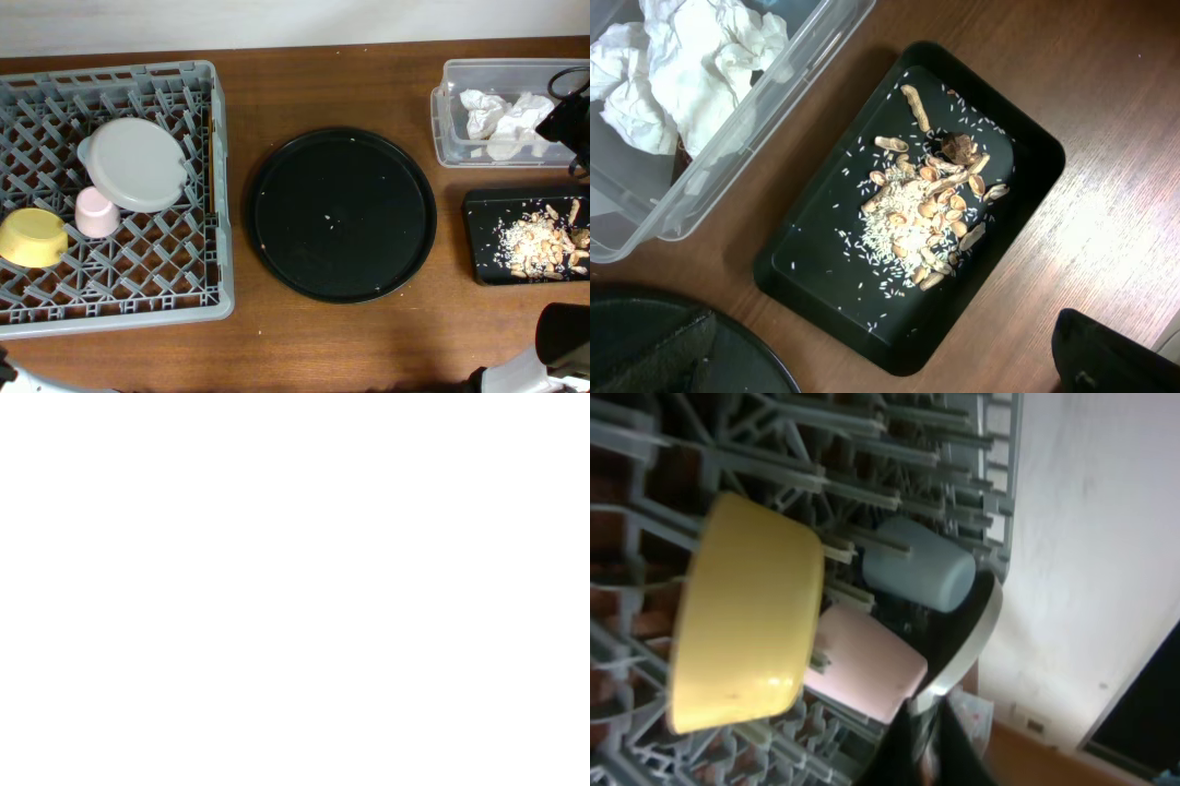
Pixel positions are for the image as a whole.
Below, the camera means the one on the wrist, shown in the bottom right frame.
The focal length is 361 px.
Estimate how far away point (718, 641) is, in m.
0.137
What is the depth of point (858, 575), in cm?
34.2
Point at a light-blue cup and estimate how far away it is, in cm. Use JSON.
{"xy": [918, 566], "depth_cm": 30.4}
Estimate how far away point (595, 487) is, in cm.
16.3
